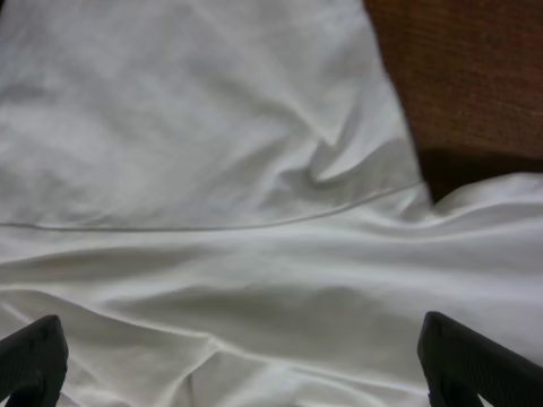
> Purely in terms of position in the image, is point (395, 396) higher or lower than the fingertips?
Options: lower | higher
lower
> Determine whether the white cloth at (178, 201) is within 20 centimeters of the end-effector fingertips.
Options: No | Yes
Yes
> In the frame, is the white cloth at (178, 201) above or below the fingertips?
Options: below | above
above
